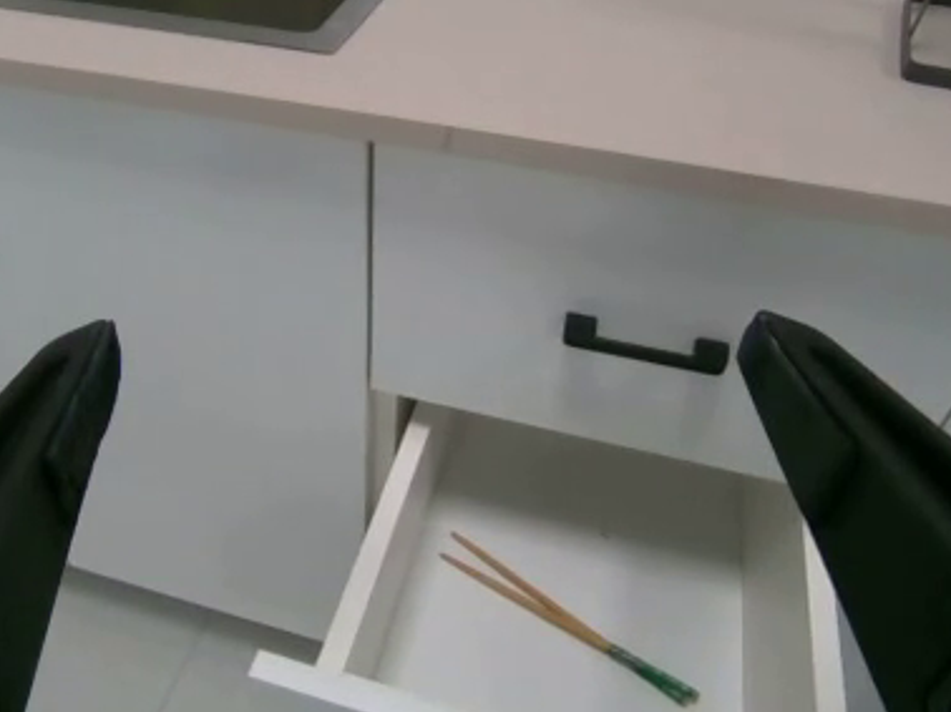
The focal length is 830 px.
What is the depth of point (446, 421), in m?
0.714
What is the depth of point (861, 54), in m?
0.548
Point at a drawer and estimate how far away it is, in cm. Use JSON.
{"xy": [657, 539], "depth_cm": 75.4}
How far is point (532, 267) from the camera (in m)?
0.523
